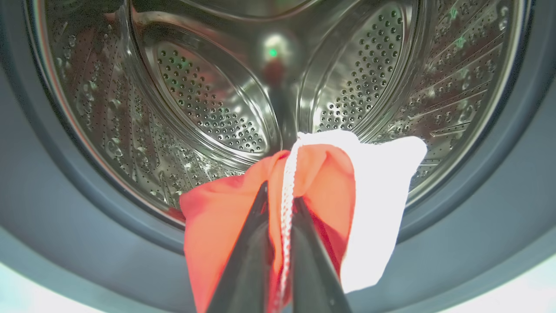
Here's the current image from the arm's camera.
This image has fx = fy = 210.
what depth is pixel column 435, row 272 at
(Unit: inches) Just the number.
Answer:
6.8
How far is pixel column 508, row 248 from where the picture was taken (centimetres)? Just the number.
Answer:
14.0
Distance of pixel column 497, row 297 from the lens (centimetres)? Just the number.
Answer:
16.2
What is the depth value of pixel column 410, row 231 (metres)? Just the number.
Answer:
0.206
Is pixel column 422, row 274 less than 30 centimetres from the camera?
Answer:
Yes.
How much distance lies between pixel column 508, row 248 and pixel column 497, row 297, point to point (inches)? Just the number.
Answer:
2.3
